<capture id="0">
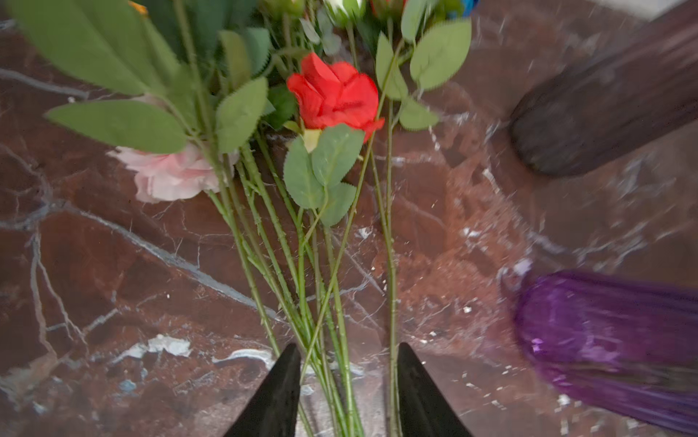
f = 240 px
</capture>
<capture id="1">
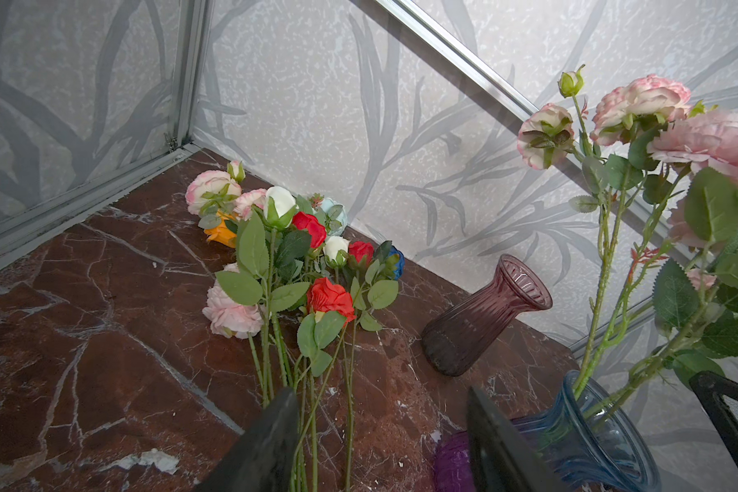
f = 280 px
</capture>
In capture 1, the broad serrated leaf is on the right.
